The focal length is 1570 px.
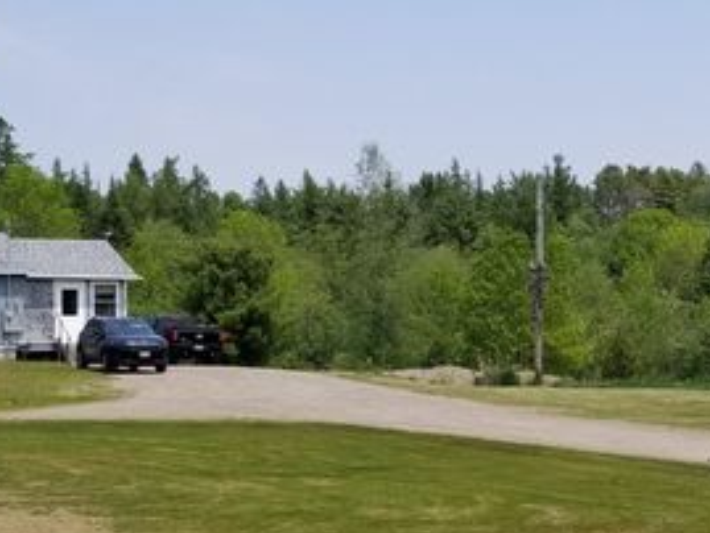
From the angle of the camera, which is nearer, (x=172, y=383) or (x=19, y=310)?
(x=172, y=383)

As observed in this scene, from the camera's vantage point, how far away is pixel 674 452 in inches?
893

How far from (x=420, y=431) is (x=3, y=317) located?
33664 millimetres

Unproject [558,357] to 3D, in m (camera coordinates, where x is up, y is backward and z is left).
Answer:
(-4.00, -68.74, -8.92)

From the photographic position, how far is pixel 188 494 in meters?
16.0

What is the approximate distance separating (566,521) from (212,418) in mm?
15963

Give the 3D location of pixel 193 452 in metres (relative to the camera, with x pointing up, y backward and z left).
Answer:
(-2.51, -21.23, 2.17)

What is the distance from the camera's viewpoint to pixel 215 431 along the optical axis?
84.5 feet

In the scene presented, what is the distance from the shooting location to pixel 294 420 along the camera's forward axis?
28836mm

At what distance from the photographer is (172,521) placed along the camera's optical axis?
14.0m

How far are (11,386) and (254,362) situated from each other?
25544mm

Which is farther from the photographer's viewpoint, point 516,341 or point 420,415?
point 516,341

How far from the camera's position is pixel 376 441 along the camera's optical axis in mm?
23807

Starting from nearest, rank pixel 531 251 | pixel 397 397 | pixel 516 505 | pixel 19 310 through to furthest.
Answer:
pixel 516 505
pixel 397 397
pixel 19 310
pixel 531 251

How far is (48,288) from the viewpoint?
5962 cm

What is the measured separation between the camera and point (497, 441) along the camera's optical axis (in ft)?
79.6

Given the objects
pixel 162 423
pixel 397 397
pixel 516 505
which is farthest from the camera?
pixel 397 397

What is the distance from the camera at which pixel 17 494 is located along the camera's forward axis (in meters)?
16.1

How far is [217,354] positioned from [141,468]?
121 ft

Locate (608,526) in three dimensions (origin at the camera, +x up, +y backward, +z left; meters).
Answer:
(-2.28, -13.68, -2.22)

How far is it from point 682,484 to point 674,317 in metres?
53.9

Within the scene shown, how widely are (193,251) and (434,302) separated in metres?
16.5
